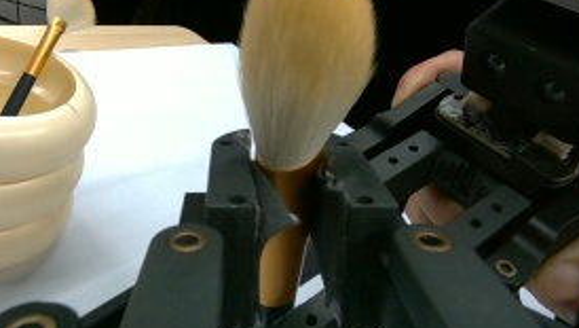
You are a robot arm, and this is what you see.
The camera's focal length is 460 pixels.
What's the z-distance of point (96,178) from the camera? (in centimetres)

32.4 centimetres

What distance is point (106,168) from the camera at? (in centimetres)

33.8 centimetres

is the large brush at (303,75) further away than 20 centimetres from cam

No

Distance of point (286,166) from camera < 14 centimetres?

Yes

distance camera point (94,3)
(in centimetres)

143.9 centimetres

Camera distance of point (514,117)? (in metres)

0.162 metres

